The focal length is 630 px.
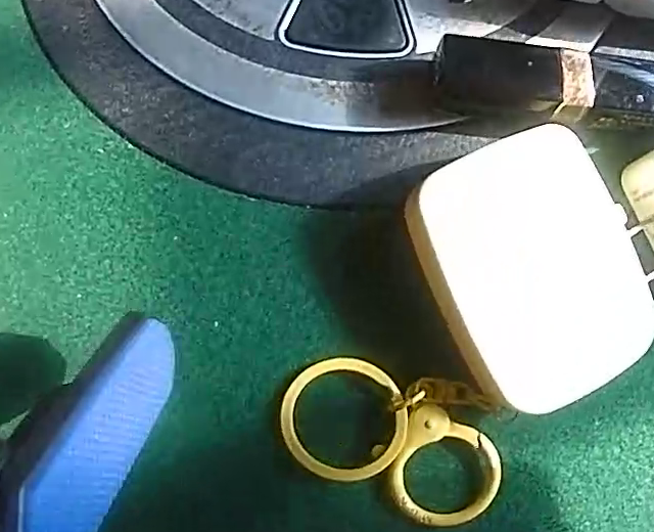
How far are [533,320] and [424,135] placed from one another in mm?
57

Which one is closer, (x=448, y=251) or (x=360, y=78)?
(x=448, y=251)

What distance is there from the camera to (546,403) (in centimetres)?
13.4

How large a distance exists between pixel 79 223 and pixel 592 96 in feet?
0.45

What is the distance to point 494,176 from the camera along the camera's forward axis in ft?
0.45

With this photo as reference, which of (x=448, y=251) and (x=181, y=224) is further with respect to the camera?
(x=181, y=224)

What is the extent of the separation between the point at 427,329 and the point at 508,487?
4.7 centimetres

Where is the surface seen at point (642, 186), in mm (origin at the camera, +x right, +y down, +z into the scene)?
(82, -19, 149)

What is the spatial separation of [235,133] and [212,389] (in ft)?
0.21

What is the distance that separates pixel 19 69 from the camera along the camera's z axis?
0.16 m

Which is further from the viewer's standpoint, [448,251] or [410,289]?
[410,289]

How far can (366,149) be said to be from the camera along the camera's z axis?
15.8 centimetres

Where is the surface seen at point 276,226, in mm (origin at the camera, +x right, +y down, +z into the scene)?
(-13, -10, 156)

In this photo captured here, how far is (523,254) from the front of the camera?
0.14 metres

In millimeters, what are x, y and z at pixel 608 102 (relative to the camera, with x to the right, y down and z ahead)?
(71, -40, 144)

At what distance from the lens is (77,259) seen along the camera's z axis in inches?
6.02

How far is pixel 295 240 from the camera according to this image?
156 mm

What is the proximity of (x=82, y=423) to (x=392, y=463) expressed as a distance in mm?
80

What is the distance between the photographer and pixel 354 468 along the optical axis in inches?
5.76

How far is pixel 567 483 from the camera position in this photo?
0.15 m

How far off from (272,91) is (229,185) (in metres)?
0.03
